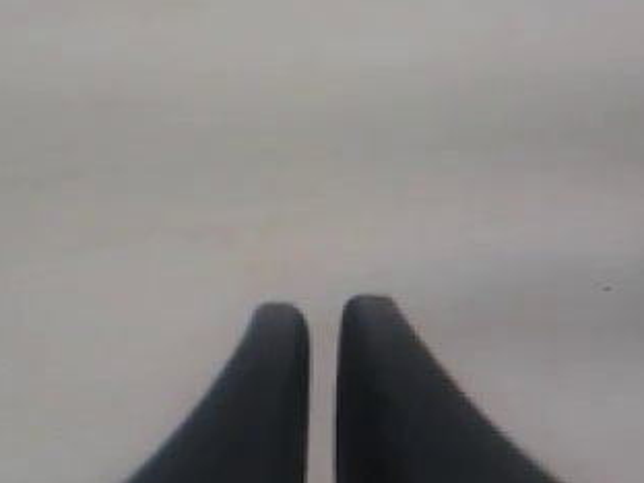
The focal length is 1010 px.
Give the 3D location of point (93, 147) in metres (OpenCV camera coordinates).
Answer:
(-0.101, -0.042, 0.447)

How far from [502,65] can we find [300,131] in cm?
10.6

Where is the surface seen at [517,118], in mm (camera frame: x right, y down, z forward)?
(85, -54, 441)

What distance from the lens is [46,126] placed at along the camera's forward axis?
0.46 meters

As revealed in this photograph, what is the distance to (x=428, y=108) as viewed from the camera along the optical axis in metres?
0.45

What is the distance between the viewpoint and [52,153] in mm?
445

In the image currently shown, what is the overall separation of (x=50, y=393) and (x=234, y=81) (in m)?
0.20

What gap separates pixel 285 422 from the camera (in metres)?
0.09

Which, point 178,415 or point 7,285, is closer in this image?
point 178,415

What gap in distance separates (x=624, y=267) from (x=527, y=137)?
0.09 m

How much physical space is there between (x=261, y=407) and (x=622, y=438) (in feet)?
0.80

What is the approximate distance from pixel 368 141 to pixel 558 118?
0.08 m

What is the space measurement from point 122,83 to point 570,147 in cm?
21.4

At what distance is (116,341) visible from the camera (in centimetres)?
35.5

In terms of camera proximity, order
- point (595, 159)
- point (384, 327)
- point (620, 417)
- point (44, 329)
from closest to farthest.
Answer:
point (384, 327)
point (620, 417)
point (44, 329)
point (595, 159)

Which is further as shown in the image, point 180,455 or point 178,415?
point 178,415

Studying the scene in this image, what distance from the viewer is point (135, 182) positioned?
0.42m

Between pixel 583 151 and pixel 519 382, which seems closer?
pixel 519 382

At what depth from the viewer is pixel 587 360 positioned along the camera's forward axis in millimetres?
333

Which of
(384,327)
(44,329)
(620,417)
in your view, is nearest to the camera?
(384,327)

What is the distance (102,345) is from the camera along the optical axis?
35.4cm

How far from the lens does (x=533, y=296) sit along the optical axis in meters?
0.36

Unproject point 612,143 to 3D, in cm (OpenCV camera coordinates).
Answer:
(12.1, -4.1, 42.2)
